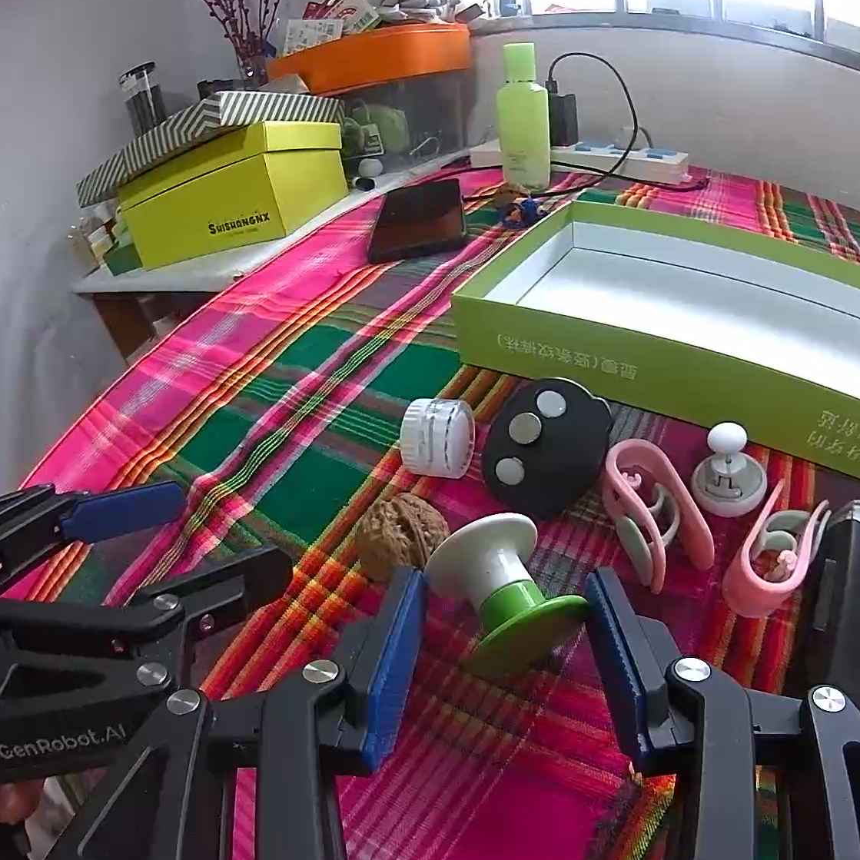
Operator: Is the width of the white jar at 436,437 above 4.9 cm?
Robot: no
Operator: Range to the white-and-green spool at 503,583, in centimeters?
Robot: 11.4 cm
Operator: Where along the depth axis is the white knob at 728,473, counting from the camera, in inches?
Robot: 5.4 in
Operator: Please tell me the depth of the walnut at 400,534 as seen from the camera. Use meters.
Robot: 0.129 m
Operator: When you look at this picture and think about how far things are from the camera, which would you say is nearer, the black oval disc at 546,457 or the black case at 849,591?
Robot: the black case
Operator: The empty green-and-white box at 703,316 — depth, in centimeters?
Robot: 22.6 cm
